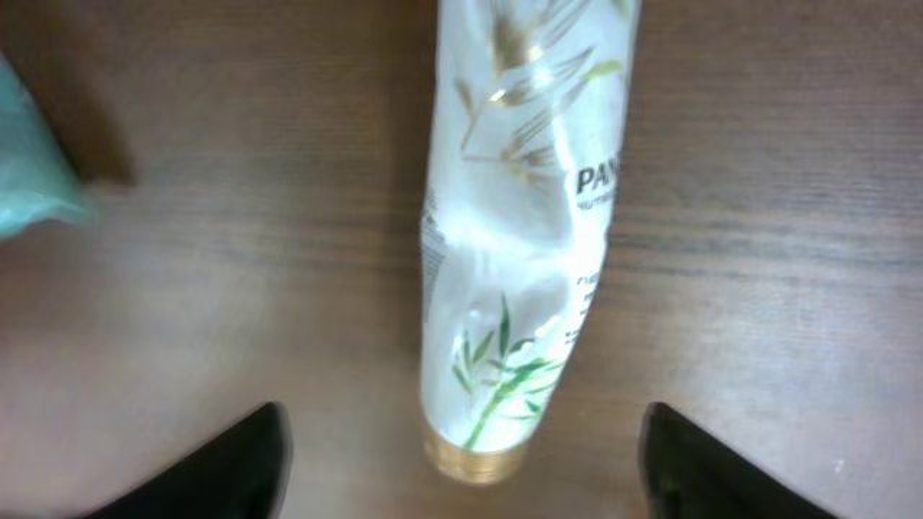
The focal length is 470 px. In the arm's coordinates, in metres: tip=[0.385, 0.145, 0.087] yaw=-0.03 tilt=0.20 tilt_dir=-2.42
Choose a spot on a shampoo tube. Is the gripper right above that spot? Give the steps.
Shampoo tube: at (534, 59)
Going straight down, the gripper lands at: (482, 291)
Offset right in the image ≈ 0.009 m
Offset up in the image ≈ 0.065 m
Image right, in the arm's axes = (cos(yaw), sin(yaw)) = (cos(-0.03), sin(-0.03)) = (1.000, -0.030)
Image up, in the arm's axes = (-sin(yaw), cos(yaw)) = (0.030, 1.000)
Move = offset right × image right + offset up × image up = 0.009 × (1.000, -0.030) + 0.065 × (0.030, 1.000) = (0.011, 0.065) m
New position = tip + move = (0.385, 0.145) + (0.011, 0.065) = (0.396, 0.210) m
Length of the move = √(0.011² + 0.065²) = 0.066 m
Lined up (within 0.02 m)? 0.066 ≥ 0.02, so no
